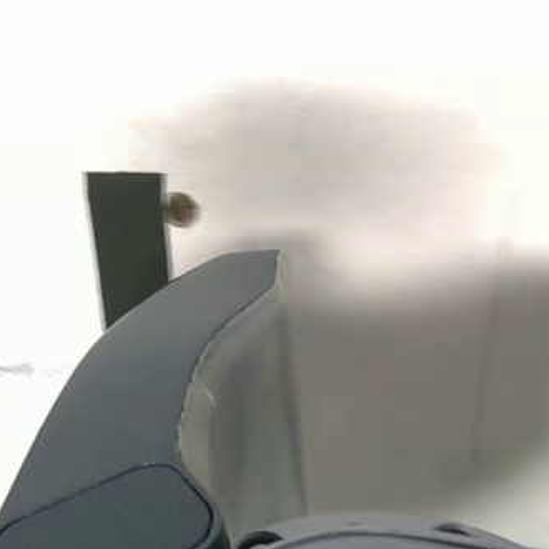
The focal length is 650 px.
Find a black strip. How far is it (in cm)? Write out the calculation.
Location: (123, 198)
Edge pixels: (96, 250), (165, 245)
Size in the image = sqrt((165 - 96)^2 + (250 - 245)^2) = 69 px
True size: about 1.9 cm
Distance from the camera = focal length * true size / size in the image = 650 * 1.9 / 69 = 17.9 cm
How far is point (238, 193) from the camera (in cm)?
16.8
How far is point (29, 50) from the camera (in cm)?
15.2
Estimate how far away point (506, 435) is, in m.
0.205
